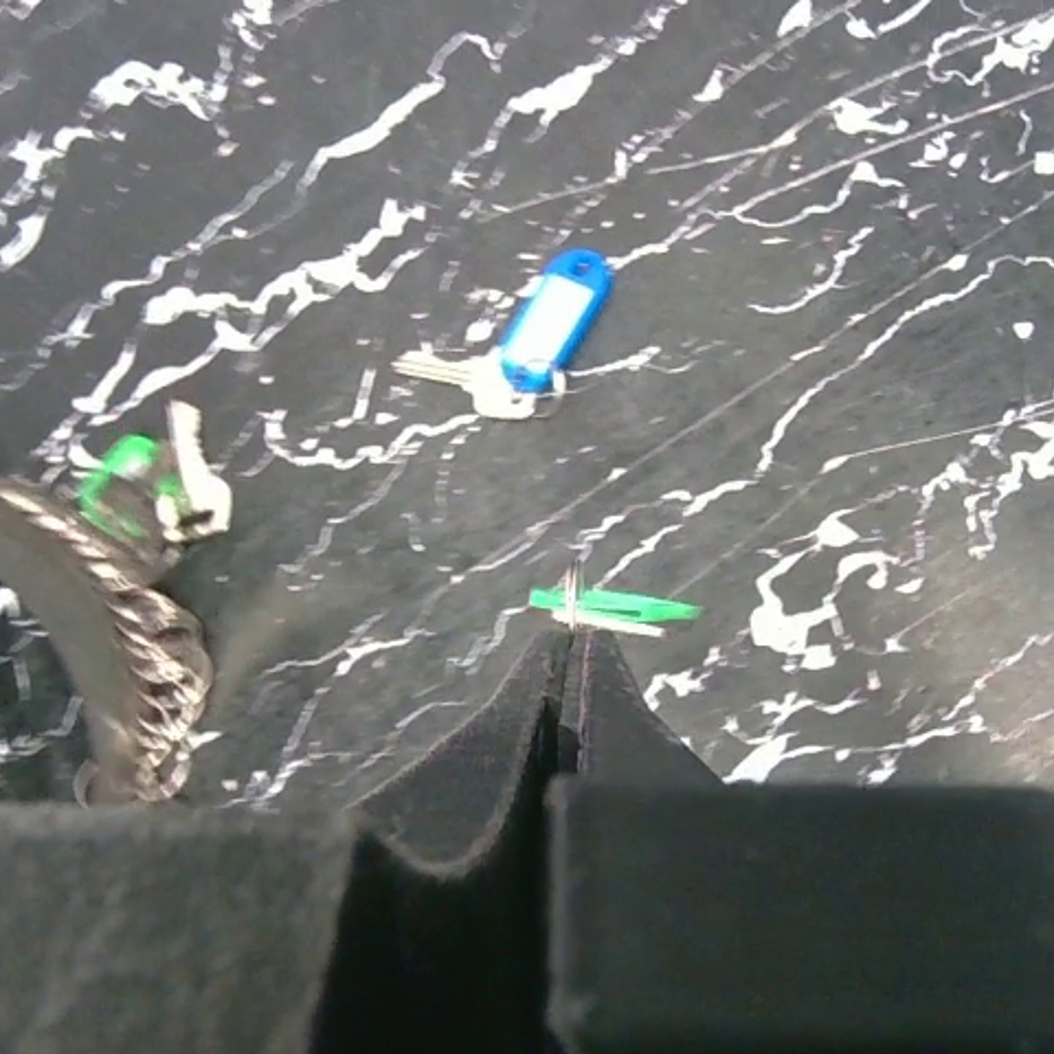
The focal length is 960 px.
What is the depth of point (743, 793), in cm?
3.4
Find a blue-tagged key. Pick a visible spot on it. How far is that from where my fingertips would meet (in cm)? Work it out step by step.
Where the fingertips would meet: at (570, 649), depth ≈ 14.9 cm
Blue-tagged key: at (558, 312), depth ≈ 29.4 cm
Forward = object depth − fingertip depth = 29.4 − 14.9 = 14.5 cm
Right of the fingertips ≈ -1.1 cm
Down from the fingertips ≈ -8.7 cm
Straight-line distance = √(forward² + right² + down²) = √(14.5² + (-1.1)² + (-8.7)²) = 16.9 cm
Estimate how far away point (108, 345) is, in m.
0.356
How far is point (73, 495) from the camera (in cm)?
34.7
